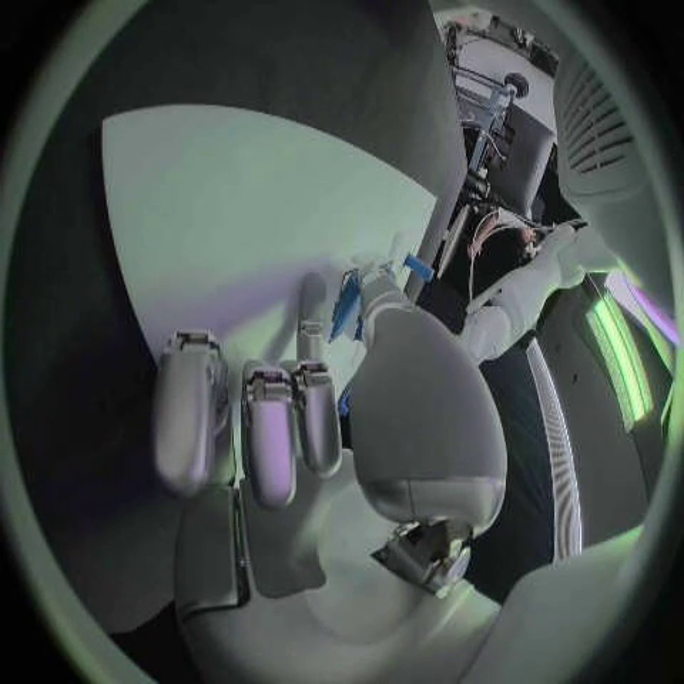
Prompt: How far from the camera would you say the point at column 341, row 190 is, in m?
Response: Around 0.105 m.

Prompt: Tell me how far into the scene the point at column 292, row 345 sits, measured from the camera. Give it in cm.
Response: Roughly 14.3 cm.

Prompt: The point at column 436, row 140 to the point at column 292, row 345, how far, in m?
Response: They're about 0.272 m apart.

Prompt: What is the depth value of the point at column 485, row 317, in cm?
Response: I'd say 32.0 cm.

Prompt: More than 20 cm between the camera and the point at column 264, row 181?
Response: No.

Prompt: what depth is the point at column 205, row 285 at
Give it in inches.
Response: Estimated at 2.7 in.

